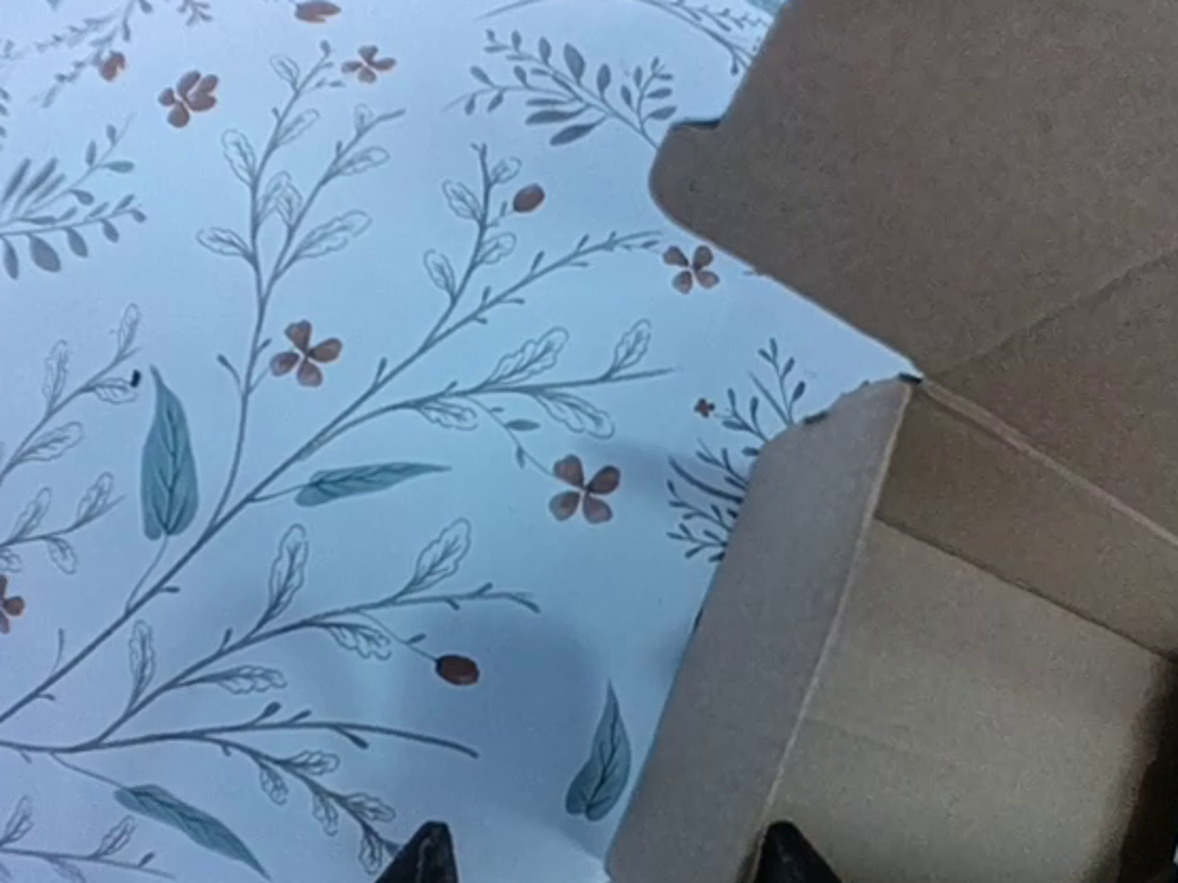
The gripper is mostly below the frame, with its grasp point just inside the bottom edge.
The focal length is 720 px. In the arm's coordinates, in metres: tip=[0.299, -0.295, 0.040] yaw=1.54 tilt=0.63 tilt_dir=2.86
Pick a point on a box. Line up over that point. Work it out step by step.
Box: at (1002, 574)
Going straight down, the gripper lands at: (572, 795)
Gap right in the image ≈ 0.097 m
Gap up in the image ≈ 0.042 m
Image right, in the arm's axes = (cos(yaw), sin(yaw)) = (cos(1.54), sin(1.54)) = (0.031, 1.000)
Image up, in the arm's axes = (-sin(yaw), cos(yaw)) = (-1.000, 0.031)
Move = gap right × image right + gap up × image up = 0.097 × (0.031, 1.000) + 0.042 × (-1.000, 0.031) = (-0.039, 0.098) m
Goal = tip + move = (0.299, -0.295) + (-0.039, 0.098) = (0.260, -0.197) m
Distance to move = √((-0.039)² + 0.098²) = 0.105 m
Already lined up (within 0.02 m)? 0.105 ≥ 0.02, so no
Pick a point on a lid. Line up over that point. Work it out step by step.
Lid: at (1030, 185)
Going straight down, the gripper lands at: (572, 795)
Gap right in the image ≈ 0.029 m
Gap up in the image ≈ 0.073 m
Image right, in the arm's axes = (cos(yaw), sin(yaw)) = (cos(1.54), sin(1.54)) = (0.031, 1.000)
Image up, in the arm's axes = (-sin(yaw), cos(yaw)) = (-1.000, 0.031)
Move = gap right × image right + gap up × image up = 0.029 × (0.031, 1.000) + 0.073 × (-1.000, 0.031) = (-0.072, 0.031) m
Goal = tip + move = (0.299, -0.295) + (-0.072, 0.031) = (0.227, -0.264) m
Distance to move = √((-0.072)² + 0.031²) = 0.078 m
Already lined up (within 0.02 m)? 0.078 ≥ 0.02, so no
